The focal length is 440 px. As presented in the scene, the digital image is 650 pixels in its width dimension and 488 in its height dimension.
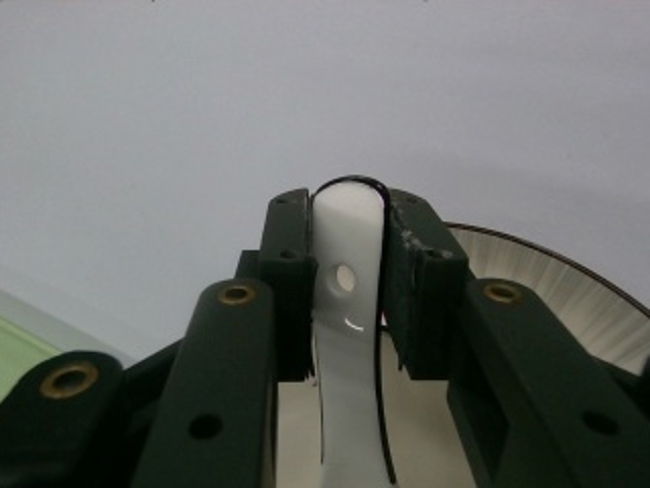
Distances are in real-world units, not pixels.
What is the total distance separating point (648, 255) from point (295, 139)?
0.157m

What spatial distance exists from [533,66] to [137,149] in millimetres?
218

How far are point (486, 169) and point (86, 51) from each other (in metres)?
0.305

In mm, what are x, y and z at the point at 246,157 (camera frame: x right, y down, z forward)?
(-41, -46, 232)

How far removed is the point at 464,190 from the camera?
185mm

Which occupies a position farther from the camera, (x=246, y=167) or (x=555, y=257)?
(x=246, y=167)

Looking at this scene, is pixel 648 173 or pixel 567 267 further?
pixel 648 173

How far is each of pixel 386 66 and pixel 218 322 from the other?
0.192m

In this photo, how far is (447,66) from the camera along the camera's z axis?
21.0 centimetres

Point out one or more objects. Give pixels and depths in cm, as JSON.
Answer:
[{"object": "white spoon", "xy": [344, 306], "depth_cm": 9.3}]

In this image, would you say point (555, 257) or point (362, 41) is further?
point (362, 41)

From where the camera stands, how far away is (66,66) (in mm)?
328

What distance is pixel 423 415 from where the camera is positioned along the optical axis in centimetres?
15.4

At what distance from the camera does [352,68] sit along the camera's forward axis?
0.230 meters

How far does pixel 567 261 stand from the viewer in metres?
0.131

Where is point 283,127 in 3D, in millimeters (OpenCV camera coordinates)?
(-22, -61, 231)

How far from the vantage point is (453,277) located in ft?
0.258

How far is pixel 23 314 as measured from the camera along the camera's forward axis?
244 millimetres
